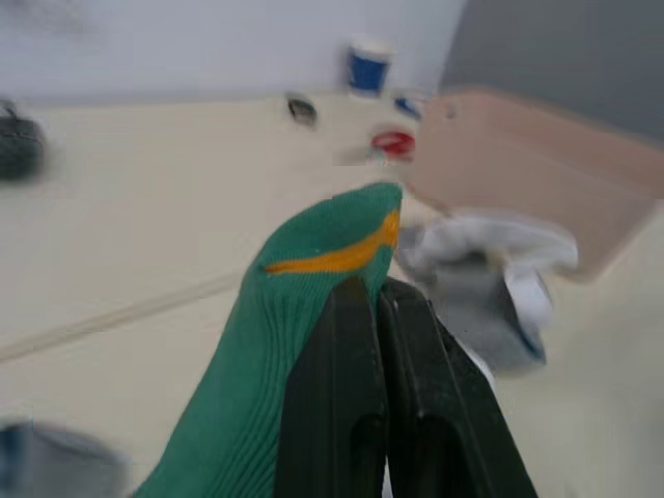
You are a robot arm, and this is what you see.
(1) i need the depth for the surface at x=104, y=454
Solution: 20.1 cm
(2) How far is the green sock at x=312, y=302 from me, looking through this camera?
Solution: 10.0 cm
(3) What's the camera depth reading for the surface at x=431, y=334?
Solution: 7.0 cm
